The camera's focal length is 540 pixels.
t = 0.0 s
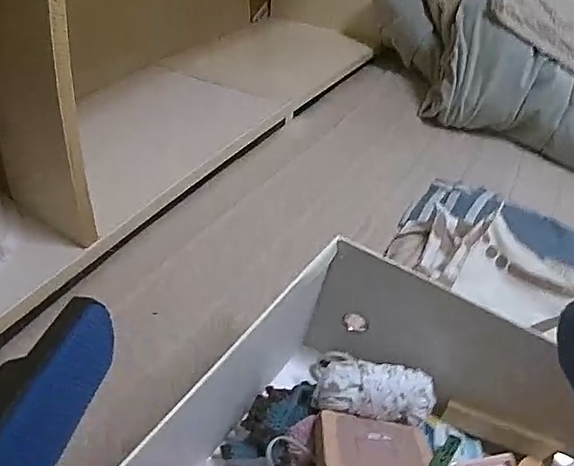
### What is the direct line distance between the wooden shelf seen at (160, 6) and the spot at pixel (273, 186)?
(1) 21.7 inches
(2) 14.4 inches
(2)

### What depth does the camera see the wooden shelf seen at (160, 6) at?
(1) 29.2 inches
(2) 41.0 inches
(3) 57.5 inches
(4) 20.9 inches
(1)

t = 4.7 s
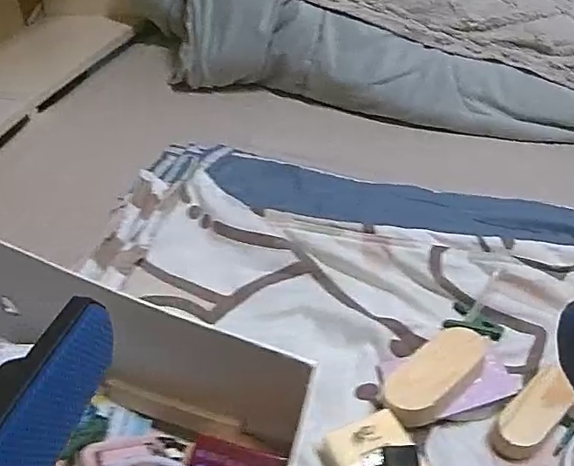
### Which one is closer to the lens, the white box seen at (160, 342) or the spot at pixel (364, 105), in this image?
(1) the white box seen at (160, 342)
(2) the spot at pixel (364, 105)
(1)

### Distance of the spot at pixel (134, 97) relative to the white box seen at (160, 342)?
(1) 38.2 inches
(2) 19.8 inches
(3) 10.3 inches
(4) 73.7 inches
(2)

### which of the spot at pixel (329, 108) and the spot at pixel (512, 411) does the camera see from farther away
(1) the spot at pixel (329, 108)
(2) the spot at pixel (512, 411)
(1)

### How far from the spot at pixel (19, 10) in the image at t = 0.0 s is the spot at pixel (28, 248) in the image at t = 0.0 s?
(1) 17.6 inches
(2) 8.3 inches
(2)

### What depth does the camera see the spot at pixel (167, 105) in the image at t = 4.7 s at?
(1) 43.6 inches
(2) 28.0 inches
(2)

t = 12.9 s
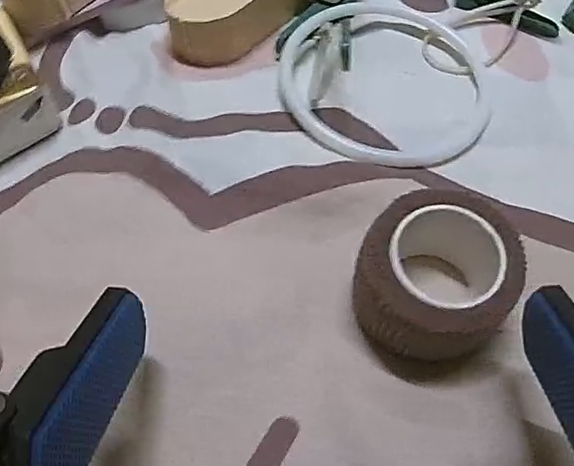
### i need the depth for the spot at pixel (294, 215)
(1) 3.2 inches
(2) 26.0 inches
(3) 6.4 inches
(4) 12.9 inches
(3)

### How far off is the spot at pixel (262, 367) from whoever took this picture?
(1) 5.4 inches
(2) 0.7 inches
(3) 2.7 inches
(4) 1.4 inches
(1)

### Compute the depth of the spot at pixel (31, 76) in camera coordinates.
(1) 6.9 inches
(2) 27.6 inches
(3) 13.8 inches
(1)

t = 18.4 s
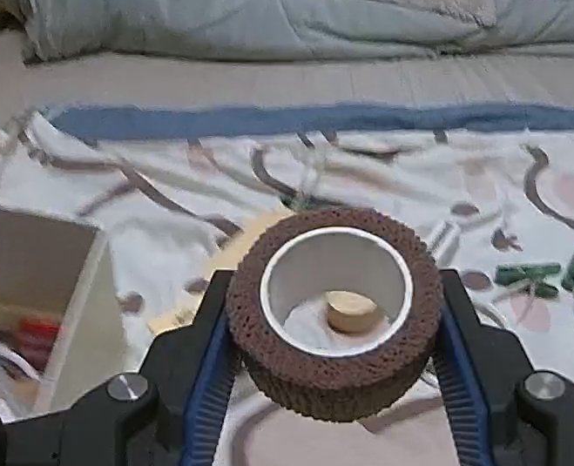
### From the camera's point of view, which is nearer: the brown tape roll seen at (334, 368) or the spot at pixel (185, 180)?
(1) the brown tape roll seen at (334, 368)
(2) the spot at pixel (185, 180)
(1)

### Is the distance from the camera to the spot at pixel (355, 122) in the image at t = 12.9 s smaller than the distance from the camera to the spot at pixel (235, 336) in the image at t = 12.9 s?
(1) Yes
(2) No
(2)

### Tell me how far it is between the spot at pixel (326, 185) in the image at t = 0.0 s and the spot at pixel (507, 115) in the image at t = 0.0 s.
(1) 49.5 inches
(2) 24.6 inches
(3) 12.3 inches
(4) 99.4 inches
(3)

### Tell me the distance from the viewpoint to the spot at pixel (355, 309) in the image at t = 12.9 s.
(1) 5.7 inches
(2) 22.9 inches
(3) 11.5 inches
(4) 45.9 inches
(1)

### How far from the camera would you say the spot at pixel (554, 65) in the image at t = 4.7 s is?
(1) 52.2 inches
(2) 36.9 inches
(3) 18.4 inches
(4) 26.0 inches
(4)

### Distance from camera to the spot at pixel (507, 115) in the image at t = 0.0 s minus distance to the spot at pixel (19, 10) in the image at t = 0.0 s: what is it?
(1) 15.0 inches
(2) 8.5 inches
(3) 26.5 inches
(1)

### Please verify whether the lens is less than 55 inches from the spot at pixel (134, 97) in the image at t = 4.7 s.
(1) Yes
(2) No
(1)

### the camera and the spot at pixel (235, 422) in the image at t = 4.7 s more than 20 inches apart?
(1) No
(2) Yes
(1)

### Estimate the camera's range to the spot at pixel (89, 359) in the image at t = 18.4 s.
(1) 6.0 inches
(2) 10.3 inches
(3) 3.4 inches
(2)

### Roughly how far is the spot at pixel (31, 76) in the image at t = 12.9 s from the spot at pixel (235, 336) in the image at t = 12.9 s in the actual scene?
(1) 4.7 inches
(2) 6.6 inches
(1)

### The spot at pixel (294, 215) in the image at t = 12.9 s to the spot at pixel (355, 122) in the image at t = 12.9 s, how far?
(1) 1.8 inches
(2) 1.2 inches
(1)

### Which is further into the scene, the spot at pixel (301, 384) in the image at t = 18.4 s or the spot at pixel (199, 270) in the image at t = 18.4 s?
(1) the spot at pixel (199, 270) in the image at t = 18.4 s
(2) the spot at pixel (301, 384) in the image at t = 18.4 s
(1)

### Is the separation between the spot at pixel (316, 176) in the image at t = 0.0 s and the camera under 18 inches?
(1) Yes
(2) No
(2)

